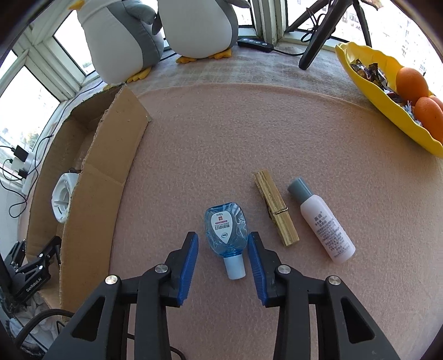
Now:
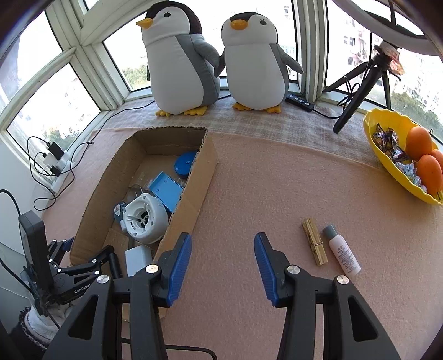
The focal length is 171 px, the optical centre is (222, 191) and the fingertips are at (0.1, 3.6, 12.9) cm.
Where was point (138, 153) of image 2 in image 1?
[78, 132]
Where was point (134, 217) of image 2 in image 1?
[61, 201]
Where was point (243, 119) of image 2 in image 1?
[186, 70]
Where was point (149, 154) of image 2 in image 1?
[90, 130]
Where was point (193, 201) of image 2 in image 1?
[108, 169]
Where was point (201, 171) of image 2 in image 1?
[116, 132]
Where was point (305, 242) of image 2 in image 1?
[261, 210]
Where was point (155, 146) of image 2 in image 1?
[93, 120]
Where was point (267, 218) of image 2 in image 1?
[203, 178]
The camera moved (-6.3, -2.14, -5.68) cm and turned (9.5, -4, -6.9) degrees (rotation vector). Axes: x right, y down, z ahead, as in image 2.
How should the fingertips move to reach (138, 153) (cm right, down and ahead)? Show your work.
In image 1: (78, 132)
Lens distortion: too large to triangulate
Estimated depth ~ 29.8 cm
Right of the camera ~ -16.2 cm
Down from the camera ~ -7.5 cm
Offset = (right, down, depth) - fingertips = (-16.2, -7.5, 29.8) - (0.1, 3.6, 12.9) = (-16.3, -11.1, 16.9) cm
Would closing now pinch that exact spot? no
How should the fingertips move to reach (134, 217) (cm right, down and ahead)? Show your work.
In image 1: (61, 201)
Lens distortion: too large to triangulate
Estimated depth ~ 19.5 cm
Right of the camera ~ -11.1 cm
Down from the camera ~ 3.3 cm
Offset = (right, down, depth) - fingertips = (-11.1, 3.3, 19.5) - (0.1, 3.6, 12.9) = (-11.2, -0.3, 6.6) cm
Would closing now pinch that exact spot? no
